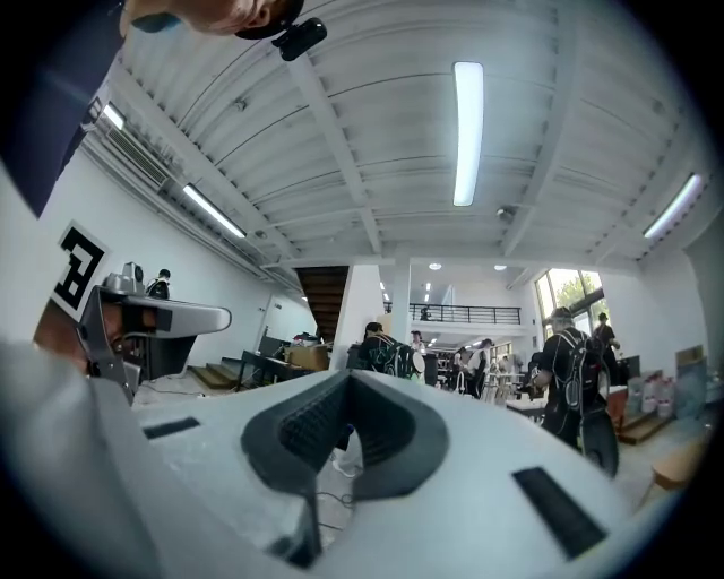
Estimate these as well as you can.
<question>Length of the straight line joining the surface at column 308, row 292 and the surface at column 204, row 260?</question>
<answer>7.6ft</answer>
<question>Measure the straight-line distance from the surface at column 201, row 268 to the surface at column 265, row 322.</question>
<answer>6.8ft</answer>
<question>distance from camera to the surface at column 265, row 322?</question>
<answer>13.8ft</answer>
